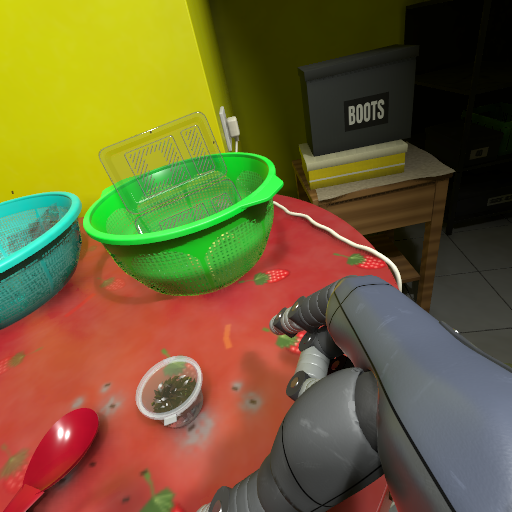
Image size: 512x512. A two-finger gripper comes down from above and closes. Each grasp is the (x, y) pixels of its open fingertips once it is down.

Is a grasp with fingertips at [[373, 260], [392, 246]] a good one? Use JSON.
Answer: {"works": false, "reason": "off_balance"}

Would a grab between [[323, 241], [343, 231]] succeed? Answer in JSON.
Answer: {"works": true}

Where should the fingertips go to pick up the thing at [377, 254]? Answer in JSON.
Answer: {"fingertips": [[309, 231], [324, 223]]}

